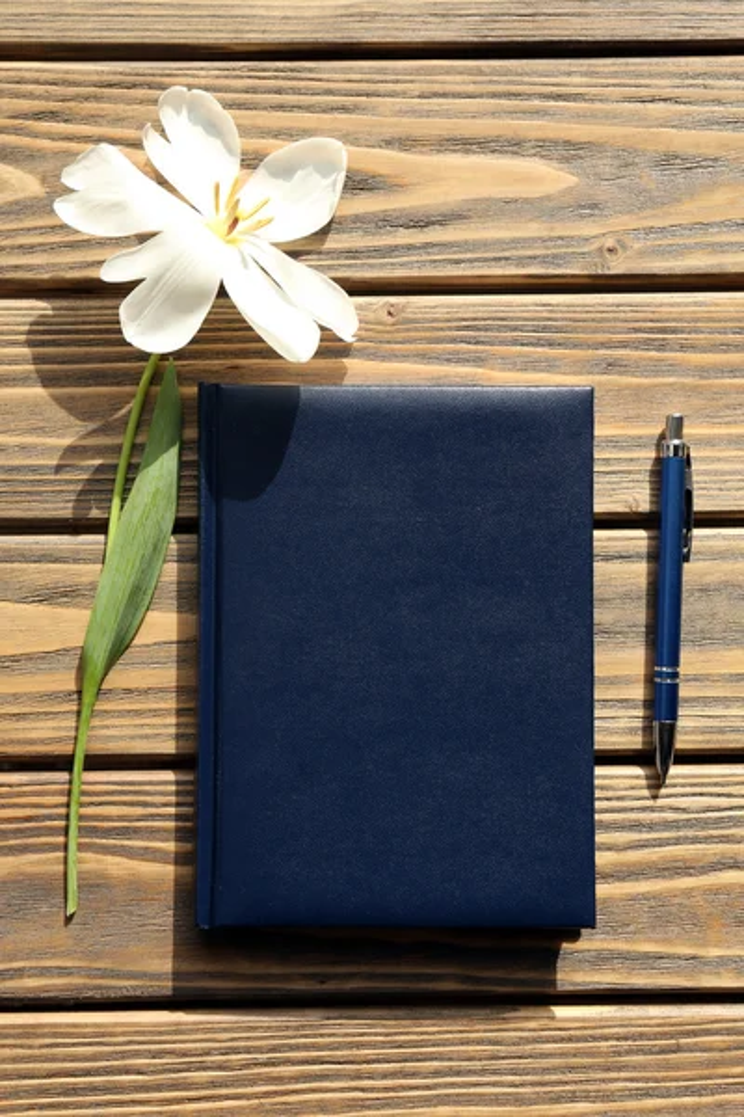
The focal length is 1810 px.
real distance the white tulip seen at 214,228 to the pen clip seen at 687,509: 8 inches.
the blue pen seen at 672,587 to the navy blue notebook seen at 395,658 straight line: 4 inches.
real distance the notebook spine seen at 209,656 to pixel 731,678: 8 inches.
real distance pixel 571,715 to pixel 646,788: 2 inches.
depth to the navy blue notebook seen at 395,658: 27 inches.
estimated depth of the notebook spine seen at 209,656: 27 inches.
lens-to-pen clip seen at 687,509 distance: 28 inches.
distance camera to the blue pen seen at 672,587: 28 inches.
